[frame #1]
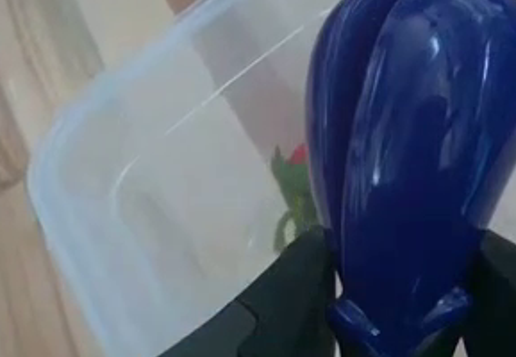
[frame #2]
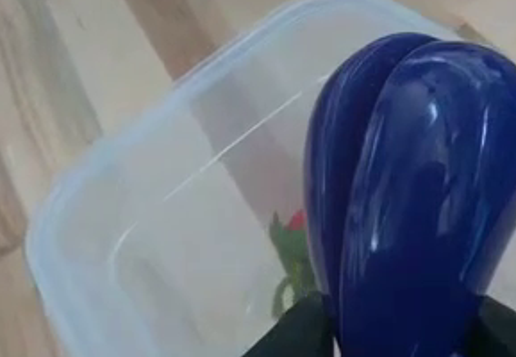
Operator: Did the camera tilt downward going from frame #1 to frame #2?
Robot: No.
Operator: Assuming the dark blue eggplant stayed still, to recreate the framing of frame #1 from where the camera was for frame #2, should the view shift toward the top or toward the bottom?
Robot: Toward the bottom.
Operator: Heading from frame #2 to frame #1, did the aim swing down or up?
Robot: Down.
